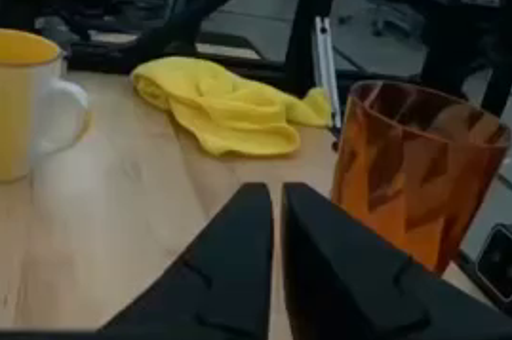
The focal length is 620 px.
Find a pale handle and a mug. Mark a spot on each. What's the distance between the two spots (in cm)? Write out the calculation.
Pale handle: at (61, 92), depth ≈ 46.9 cm
Mug: at (6, 94), depth ≈ 44.1 cm
Difference across the image ≈ 3.2 cm
Depth difference = 46.9 − 44.1 = 2.8 cm
Distance = √(difference across the image² + depth difference²) = √(3.2² + 2.8²) = 4.3 cm
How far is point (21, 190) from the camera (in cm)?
47.8
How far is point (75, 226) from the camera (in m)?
0.448
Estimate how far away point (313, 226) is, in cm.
8.5
